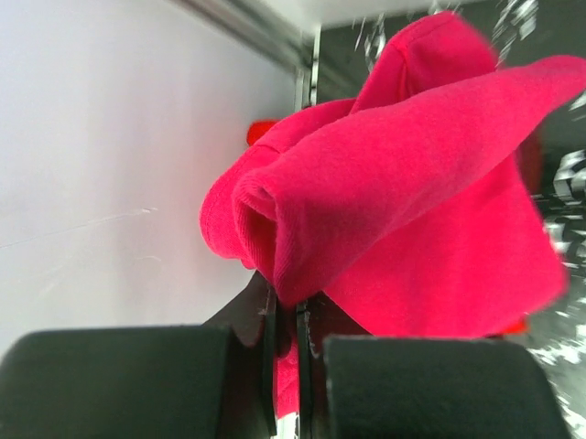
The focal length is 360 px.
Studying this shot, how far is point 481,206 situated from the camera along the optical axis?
0.732 ft

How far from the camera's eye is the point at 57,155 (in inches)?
8.15

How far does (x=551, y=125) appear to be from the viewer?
0.889ft

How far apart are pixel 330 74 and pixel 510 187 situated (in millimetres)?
210

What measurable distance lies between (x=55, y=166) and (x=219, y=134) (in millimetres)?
143

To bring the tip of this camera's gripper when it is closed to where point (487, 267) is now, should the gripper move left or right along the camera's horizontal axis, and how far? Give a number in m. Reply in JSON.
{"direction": "right", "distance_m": 0.120}

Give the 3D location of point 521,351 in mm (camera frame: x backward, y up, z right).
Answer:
(-33, -12, 21)

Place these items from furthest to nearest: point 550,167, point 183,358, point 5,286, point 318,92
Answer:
point 318,92 > point 550,167 > point 5,286 > point 183,358

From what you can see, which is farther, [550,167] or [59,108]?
[550,167]

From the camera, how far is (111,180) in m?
0.238

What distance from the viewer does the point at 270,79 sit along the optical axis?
1.237 ft

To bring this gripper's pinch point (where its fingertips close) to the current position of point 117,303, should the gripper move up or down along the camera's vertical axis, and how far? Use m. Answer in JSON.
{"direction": "down", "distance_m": 0.038}

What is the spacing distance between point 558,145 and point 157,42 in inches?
12.20

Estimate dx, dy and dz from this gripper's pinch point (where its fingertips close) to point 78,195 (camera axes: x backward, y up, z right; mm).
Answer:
(-70, 36, -132)

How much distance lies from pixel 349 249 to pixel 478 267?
14.0cm

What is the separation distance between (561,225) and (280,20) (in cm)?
30.6

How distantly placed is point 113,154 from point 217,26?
148 millimetres

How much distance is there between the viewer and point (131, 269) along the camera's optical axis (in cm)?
25.7

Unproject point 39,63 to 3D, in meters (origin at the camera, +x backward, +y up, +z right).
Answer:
(-0.195, 0.088, -0.140)

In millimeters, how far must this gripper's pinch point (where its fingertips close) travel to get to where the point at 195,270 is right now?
185

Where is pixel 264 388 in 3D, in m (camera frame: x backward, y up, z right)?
(-0.052, -0.024, -0.004)

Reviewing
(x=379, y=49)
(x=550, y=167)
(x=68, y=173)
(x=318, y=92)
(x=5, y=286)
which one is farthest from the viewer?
(x=318, y=92)

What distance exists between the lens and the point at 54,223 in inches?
8.24

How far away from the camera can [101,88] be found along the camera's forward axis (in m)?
0.225

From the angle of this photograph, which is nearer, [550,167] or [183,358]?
[183,358]

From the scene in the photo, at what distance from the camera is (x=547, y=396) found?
0.030 metres

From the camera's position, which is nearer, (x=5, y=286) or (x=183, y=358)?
(x=183, y=358)
